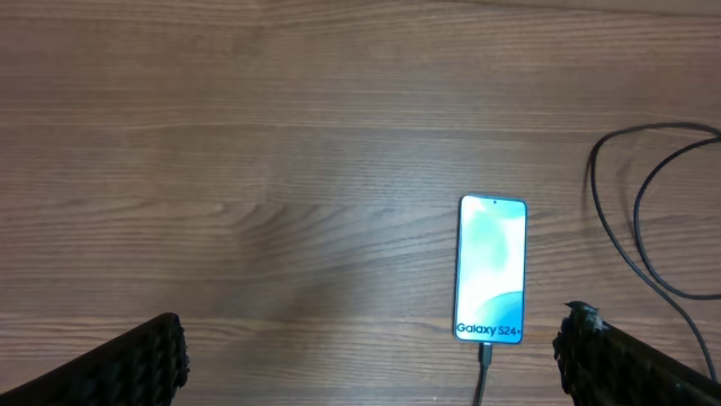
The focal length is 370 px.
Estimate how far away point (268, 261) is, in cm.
39.6
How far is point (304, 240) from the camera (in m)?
0.401
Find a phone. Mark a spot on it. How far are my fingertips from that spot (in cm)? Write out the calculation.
Where the fingertips would meet: pixel (357, 333), depth ≈ 9.5 cm
Phone: pixel (493, 215), depth ≈ 40.8 cm
Ahead = object depth − fingertip depth = 40.8 − 9.5 = 31.3 cm
Right of the fingertips ≈ 14.9 cm
Down from the fingertips ≈ -2.0 cm
Total distance = √(ahead² + right² + down²) = √(31.3² + 14.9² + (-2.0)²) = 34.7 cm
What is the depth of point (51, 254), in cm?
38.3
